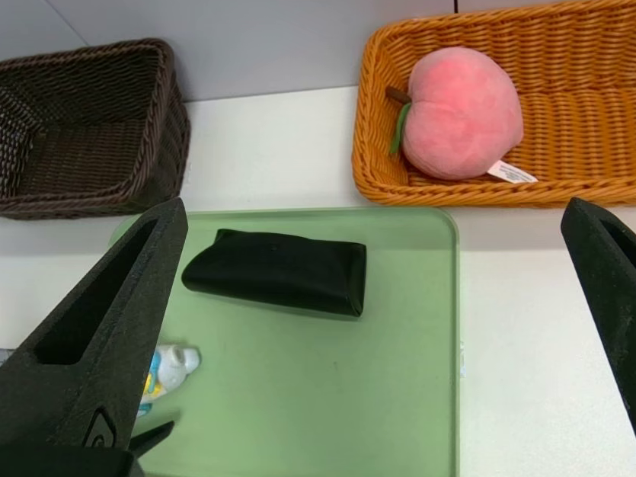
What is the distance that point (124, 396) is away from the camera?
0.085 meters

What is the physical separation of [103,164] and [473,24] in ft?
1.488

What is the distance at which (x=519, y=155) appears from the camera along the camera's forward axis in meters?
0.469

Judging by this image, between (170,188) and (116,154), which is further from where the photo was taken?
(116,154)

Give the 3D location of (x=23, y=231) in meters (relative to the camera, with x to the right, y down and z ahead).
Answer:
(-0.369, -0.009, 0.625)

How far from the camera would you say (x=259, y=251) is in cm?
47.3

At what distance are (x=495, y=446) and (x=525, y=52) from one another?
357mm

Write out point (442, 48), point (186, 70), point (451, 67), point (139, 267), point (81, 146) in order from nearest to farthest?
1. point (139, 267)
2. point (451, 67)
3. point (442, 48)
4. point (186, 70)
5. point (81, 146)

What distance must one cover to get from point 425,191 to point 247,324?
0.712 ft

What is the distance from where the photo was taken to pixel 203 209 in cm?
56.1

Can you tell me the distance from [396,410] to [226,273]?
198 millimetres

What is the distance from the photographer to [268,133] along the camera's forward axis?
58.1cm

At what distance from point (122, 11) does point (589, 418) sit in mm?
573

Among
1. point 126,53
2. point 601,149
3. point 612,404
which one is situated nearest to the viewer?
point 612,404

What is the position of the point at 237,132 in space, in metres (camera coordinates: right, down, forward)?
(-0.097, -0.127, 0.595)

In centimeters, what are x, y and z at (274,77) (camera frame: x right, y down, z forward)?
(-5.1, -18.9, 57.8)

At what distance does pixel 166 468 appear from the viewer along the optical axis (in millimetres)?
450

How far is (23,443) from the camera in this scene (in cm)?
6.2

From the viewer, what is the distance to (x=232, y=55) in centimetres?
55.1

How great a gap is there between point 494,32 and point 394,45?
9.5 centimetres

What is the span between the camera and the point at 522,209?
46.0 centimetres

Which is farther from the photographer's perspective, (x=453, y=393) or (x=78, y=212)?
(x=78, y=212)

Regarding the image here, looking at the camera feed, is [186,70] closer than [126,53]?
No
